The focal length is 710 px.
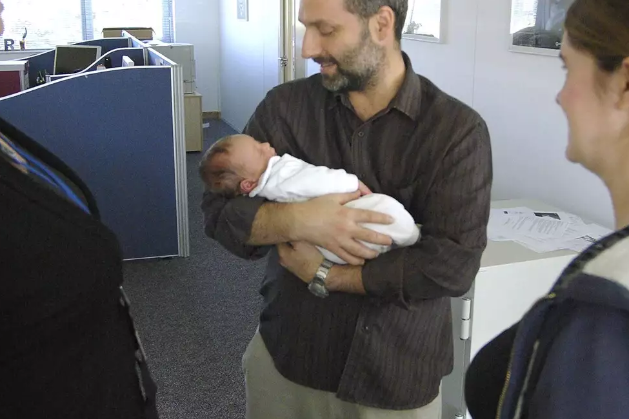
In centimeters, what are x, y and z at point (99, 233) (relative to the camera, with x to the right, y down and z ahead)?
(-29, 3, 96)

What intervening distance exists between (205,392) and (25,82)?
3.65m

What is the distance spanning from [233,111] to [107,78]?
5023 mm

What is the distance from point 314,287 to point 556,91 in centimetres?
201

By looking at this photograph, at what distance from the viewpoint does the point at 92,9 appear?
368 inches

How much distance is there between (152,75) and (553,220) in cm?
257

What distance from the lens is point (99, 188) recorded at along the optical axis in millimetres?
4313

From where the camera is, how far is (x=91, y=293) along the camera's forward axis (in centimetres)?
93

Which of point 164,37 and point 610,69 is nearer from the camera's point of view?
point 610,69

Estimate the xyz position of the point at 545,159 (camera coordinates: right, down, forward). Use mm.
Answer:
(1018, -221, 3139)

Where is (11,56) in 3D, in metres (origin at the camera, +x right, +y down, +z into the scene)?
(-3.68, -1.86, 8.48)

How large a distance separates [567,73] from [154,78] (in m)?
3.63

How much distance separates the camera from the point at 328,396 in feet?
5.02

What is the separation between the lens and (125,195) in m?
4.37

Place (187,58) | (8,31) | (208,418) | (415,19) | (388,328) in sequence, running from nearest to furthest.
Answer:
(388,328) → (208,418) → (415,19) → (187,58) → (8,31)

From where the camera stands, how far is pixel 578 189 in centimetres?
294

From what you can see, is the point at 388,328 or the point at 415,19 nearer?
the point at 388,328

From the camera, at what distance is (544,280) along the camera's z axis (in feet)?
7.84

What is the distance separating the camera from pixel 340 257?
4.66 ft

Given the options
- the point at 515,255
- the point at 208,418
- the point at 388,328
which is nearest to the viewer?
the point at 388,328

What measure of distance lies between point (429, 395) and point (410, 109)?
1.97 ft

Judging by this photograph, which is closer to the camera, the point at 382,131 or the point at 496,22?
the point at 382,131

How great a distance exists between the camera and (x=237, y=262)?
4.49 meters
